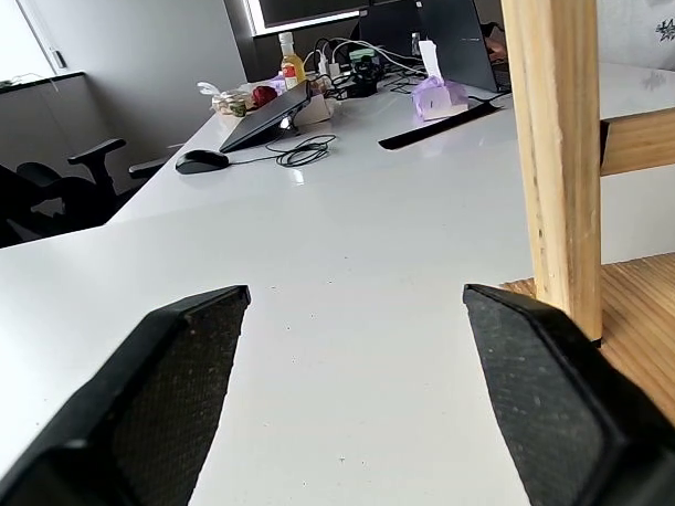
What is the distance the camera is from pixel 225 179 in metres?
0.62

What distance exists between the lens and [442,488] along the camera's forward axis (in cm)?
16.2

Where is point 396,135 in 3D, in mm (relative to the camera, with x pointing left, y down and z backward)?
(-116, -230, -669)

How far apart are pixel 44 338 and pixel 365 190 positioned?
392mm

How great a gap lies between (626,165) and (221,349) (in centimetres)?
18.1

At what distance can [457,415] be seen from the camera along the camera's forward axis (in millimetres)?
192

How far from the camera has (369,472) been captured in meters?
0.17

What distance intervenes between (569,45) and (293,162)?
1.816 ft

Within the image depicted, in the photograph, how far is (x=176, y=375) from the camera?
0.06 m

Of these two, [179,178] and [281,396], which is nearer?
[281,396]

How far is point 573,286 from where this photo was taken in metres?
0.17

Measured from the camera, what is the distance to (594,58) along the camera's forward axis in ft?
0.40

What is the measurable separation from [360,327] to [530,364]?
0.20 m

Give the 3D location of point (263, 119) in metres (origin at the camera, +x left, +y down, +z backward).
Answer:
(0.176, -0.317, -0.826)

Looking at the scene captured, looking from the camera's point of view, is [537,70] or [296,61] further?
[296,61]

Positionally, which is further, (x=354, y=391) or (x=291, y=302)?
(x=291, y=302)

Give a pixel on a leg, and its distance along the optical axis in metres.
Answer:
[557,150], 0.140 metres

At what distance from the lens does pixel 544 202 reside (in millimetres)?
160
